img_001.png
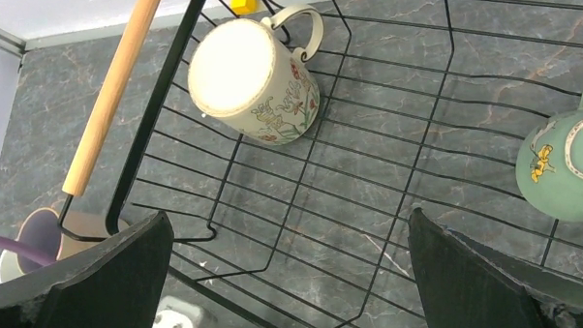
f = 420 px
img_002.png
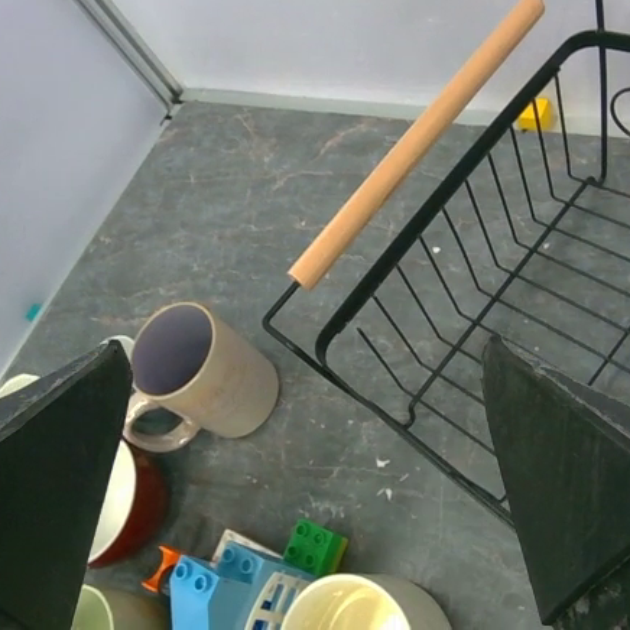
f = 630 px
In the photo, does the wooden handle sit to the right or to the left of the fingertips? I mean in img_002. Right
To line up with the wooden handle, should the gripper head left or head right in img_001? Left
